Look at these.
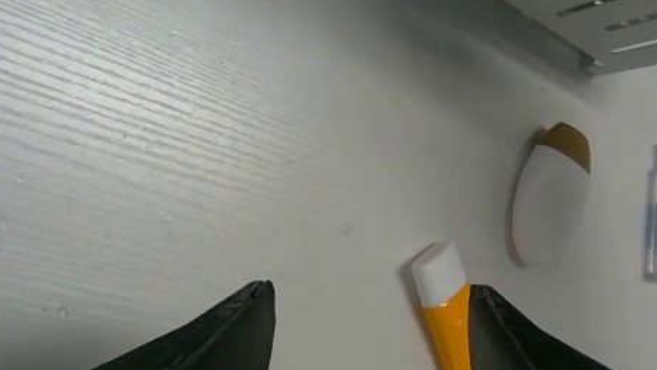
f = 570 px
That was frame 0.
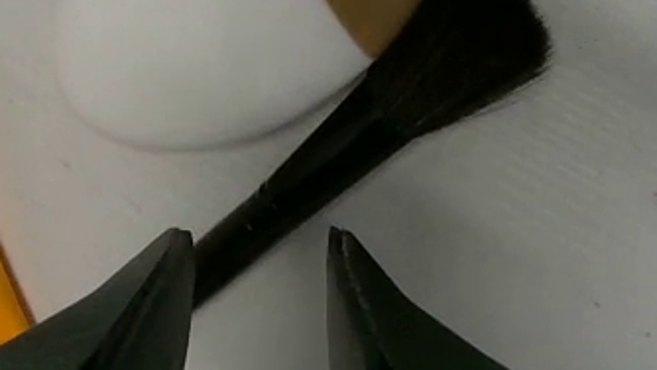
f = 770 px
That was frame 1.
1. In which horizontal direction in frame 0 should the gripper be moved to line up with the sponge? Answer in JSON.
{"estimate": "right"}
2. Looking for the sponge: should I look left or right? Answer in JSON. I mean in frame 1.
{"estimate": "left"}
